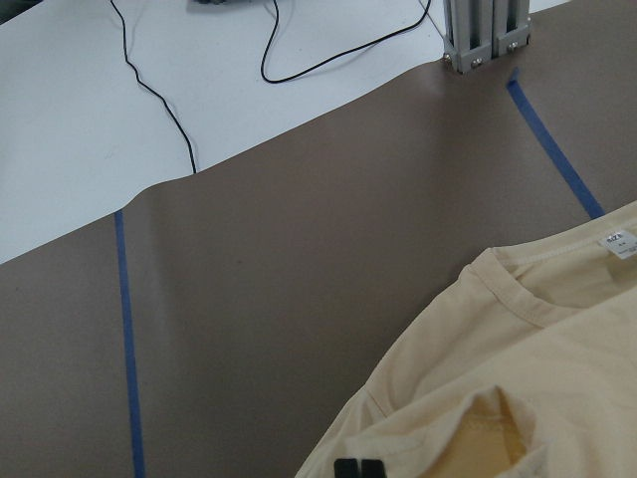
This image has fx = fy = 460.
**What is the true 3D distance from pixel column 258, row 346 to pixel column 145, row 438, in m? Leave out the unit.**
0.119

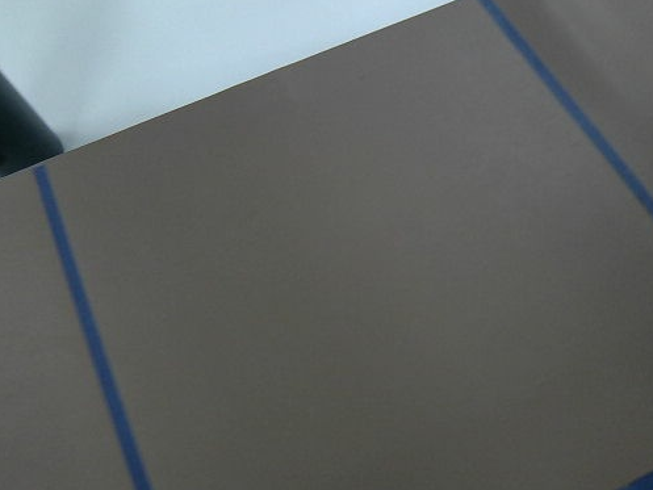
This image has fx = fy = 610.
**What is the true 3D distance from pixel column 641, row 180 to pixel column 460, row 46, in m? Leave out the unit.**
0.181

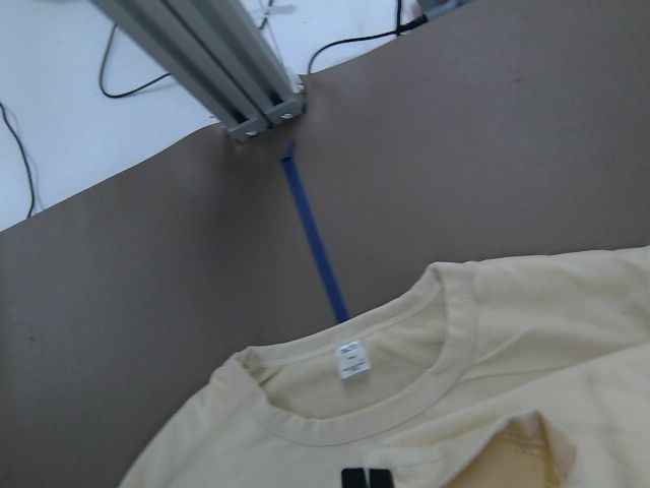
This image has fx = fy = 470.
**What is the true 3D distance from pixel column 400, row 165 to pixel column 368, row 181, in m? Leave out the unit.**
0.027

